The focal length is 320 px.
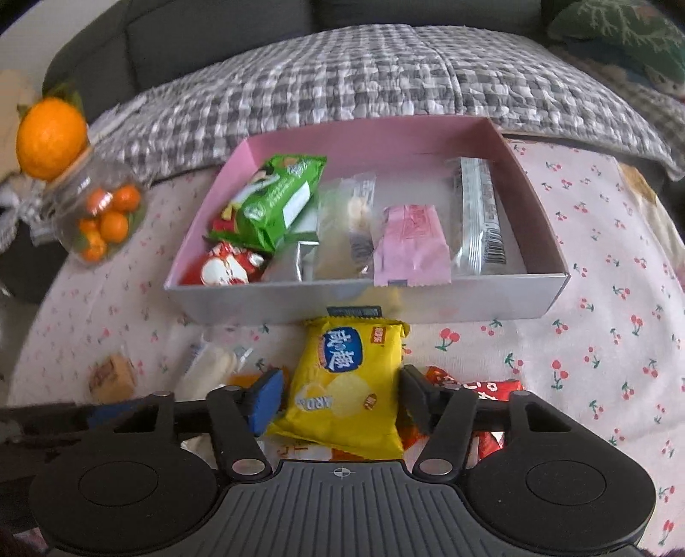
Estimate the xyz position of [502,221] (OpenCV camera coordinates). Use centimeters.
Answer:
(12.7, -5.9, 22.7)

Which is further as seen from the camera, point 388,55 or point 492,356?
point 388,55

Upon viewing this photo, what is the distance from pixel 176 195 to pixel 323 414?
339 millimetres

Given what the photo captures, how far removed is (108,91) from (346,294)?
1.103m

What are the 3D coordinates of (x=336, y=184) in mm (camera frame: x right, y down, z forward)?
(-6, -96, 265)

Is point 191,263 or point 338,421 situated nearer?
point 338,421

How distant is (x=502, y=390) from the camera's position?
0.142 m

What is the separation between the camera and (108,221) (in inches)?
11.68

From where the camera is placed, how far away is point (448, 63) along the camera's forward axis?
287 millimetres

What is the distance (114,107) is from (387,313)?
3.541ft

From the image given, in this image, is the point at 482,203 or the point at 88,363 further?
the point at 88,363

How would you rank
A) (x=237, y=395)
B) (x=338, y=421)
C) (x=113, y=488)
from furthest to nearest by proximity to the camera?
(x=338, y=421), (x=237, y=395), (x=113, y=488)

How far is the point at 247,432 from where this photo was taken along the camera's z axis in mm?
69

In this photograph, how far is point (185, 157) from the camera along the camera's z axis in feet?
1.084

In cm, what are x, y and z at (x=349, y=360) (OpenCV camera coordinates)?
(0.3, 3.2, 15.7)

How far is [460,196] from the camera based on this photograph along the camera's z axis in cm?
21.4

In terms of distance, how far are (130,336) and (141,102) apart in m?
0.692

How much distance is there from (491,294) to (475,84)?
0.265 metres

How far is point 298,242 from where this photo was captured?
0.707 ft

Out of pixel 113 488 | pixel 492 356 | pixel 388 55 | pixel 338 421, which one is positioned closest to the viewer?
pixel 113 488

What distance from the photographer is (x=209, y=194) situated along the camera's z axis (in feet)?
0.794

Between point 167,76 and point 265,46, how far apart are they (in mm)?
314

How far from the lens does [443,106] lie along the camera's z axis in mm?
275
